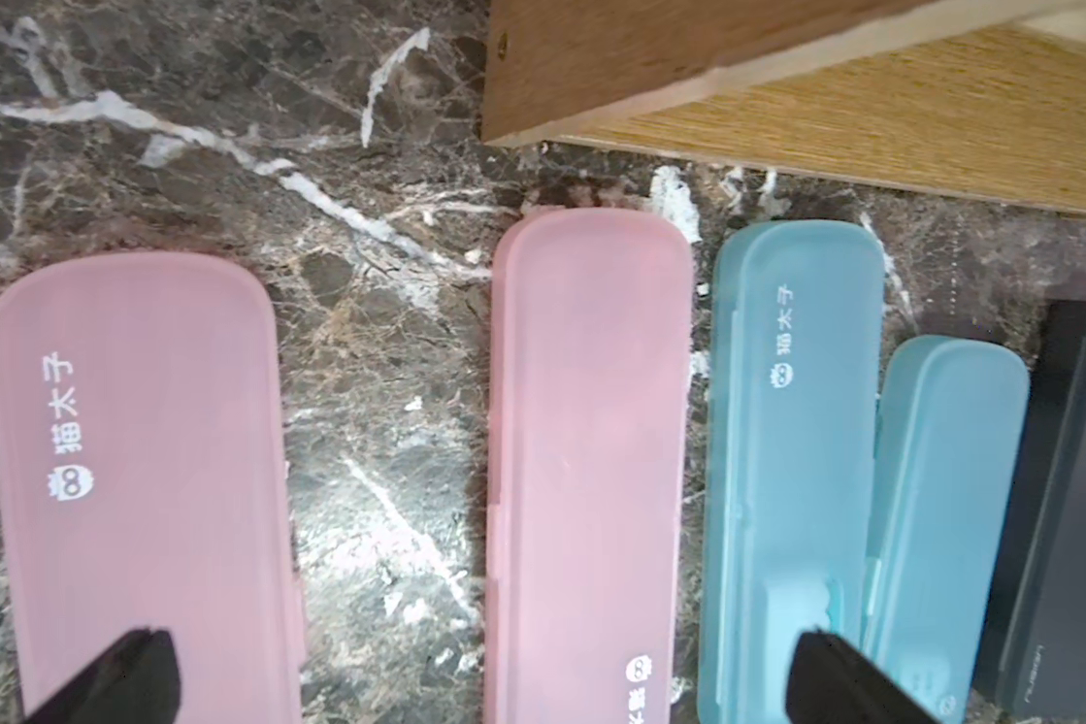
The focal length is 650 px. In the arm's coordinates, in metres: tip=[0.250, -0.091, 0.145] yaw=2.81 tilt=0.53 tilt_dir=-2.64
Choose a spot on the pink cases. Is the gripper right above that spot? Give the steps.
Pink cases: at (587, 503)
Spot straight below the gripper: (334, 421)
Error right in the image ≈ 0.087 m
Error up in the image ≈ -0.032 m
Image right, in the arm's axes = (cos(yaw), sin(yaw)) = (cos(2.81), sin(2.81)) = (-0.946, 0.326)
Image up, in the arm's axes = (-sin(yaw), cos(yaw)) = (-0.326, -0.946)
Move = error right × image right + error up × image up = 0.087 × (-0.946, 0.326) + (-0.032) × (-0.326, -0.946) = (-0.072, 0.059) m
Goal = tip + move = (0.250, -0.091) + (-0.072, 0.059) = (0.178, -0.032) m
Length of the move = √((-0.072)² + 0.059²) = 0.093 m
Lined up (within 0.02 m)? 0.093 ≥ 0.02, so no
